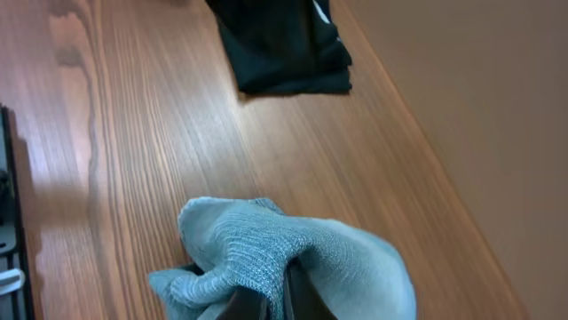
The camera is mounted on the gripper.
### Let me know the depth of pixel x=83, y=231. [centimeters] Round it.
Pixel x=83, y=231 sits about 43 centimeters away.

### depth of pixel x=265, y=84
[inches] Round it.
Around 22 inches.

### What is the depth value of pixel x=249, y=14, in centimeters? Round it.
Estimated at 59 centimeters.

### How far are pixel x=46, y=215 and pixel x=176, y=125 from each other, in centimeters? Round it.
It's about 24 centimeters.

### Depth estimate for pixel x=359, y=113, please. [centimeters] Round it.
Its depth is about 61 centimeters.

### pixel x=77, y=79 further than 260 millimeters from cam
yes

